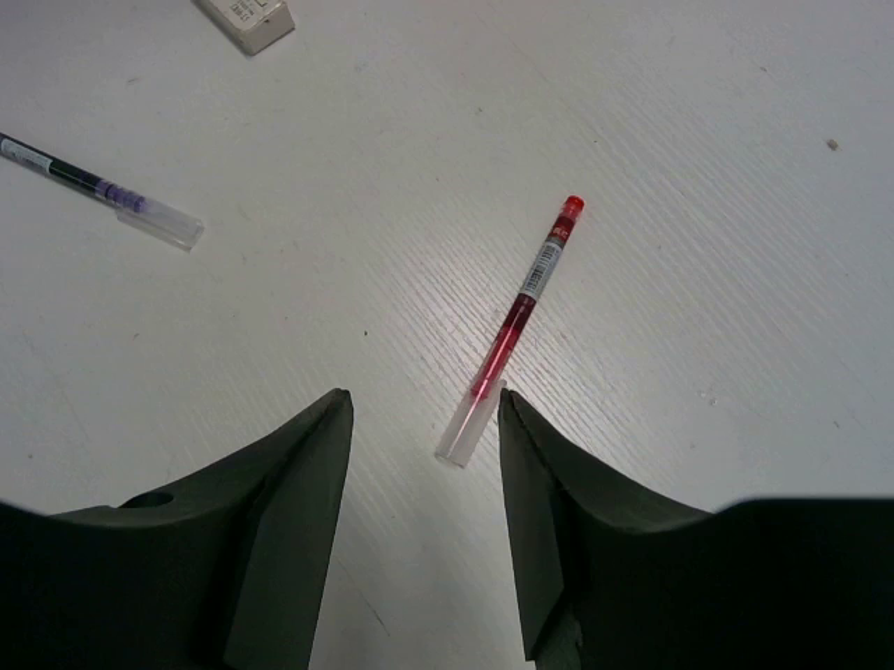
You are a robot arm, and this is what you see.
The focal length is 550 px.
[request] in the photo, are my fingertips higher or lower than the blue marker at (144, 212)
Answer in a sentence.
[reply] In the photo, the fingertips appear lower than the blue marker at (144, 212).
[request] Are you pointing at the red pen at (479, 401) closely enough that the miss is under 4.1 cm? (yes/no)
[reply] No
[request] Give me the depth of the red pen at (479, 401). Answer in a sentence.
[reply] I'd say 24.8 cm.
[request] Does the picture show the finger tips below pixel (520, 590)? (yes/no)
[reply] No.
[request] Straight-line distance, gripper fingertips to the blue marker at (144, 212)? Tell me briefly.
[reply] Close to 20.7 cm.
